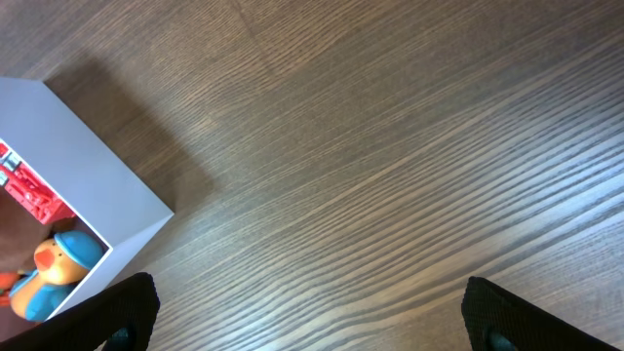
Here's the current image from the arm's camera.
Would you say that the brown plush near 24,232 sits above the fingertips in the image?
Yes.
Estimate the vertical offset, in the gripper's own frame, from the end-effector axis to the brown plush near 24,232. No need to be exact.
Down 10 cm.
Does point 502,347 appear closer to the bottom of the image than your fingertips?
Yes.
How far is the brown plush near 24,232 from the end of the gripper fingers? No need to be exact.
33 cm.
